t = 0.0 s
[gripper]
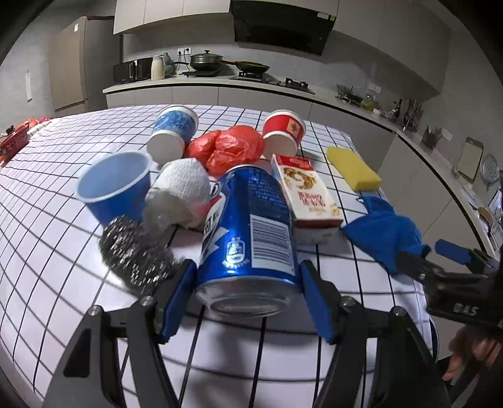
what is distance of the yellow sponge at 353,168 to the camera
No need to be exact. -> Its depth is about 26 cm.
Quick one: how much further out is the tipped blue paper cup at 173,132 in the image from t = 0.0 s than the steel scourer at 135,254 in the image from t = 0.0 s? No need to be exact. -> It's 11 cm farther away.
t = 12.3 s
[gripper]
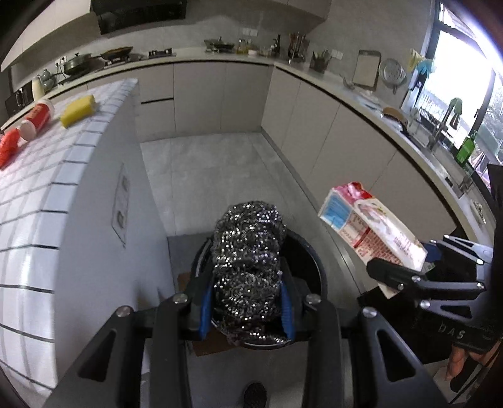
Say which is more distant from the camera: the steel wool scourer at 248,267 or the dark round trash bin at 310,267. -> That's the dark round trash bin.
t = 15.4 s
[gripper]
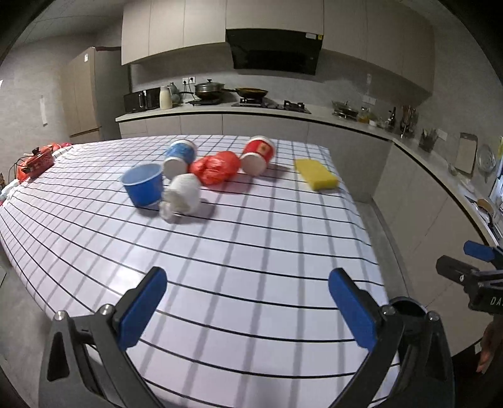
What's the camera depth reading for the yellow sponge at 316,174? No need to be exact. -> I'd say 36 cm.
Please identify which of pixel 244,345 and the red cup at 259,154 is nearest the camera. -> It's pixel 244,345.
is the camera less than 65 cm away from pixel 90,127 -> No.
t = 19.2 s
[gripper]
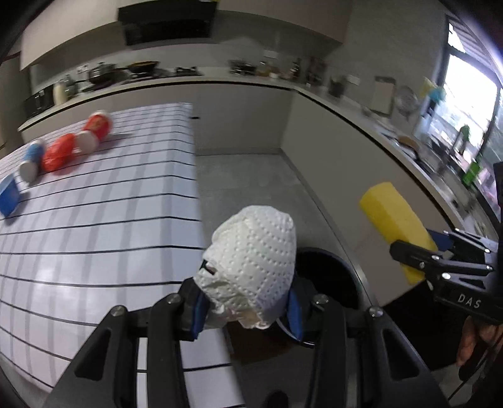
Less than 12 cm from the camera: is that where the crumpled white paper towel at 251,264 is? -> Yes.
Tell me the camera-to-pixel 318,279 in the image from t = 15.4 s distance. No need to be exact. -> Depth: 20 cm.
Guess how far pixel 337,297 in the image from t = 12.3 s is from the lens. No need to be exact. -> 95 cm from the camera.
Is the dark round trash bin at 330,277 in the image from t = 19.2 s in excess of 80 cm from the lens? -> No.
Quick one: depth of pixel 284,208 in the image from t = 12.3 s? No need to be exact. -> Close to 130 cm.
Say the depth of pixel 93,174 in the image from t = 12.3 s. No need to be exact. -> Roughly 19 cm.
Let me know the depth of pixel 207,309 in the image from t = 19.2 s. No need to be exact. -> The depth is 8 cm.
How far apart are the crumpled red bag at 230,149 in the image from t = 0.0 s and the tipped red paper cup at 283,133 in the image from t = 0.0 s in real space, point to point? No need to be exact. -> I'd say 8 cm.
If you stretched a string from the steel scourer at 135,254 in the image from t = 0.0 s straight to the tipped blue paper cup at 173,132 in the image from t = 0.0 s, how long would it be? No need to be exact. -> Around 17 cm.
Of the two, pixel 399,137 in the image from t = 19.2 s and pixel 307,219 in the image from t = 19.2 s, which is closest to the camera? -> Looks like pixel 399,137 in the image from t = 19.2 s.
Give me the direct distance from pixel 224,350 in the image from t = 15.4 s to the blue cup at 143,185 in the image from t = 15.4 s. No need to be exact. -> Straight line: 26 cm.
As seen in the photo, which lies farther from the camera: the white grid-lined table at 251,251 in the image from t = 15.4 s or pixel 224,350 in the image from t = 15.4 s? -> The white grid-lined table at 251,251 in the image from t = 15.4 s, it's more distant.
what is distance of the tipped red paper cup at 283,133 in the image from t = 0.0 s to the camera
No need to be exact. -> 24 cm.
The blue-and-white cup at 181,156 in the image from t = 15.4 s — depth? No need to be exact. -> It's roughly 35 cm from the lens.
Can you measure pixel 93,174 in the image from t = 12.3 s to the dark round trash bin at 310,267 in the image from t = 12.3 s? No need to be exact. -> About 39 cm.
